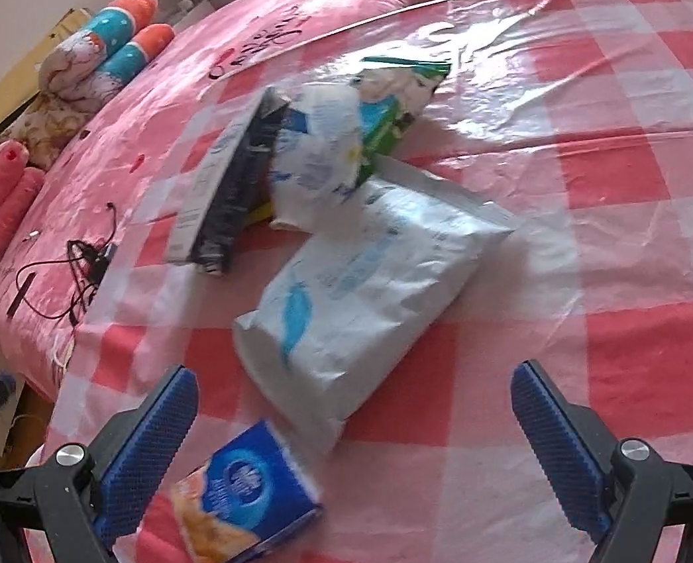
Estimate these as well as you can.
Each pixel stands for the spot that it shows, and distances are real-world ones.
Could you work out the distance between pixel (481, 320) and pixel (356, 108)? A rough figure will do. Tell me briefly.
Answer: ~14 centimetres
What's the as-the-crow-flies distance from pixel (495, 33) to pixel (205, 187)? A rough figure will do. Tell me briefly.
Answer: Approximately 26 centimetres.
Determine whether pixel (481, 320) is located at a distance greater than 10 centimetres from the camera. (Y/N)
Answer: Y
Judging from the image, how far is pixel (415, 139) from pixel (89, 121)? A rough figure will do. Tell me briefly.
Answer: My estimate is 191 centimetres.
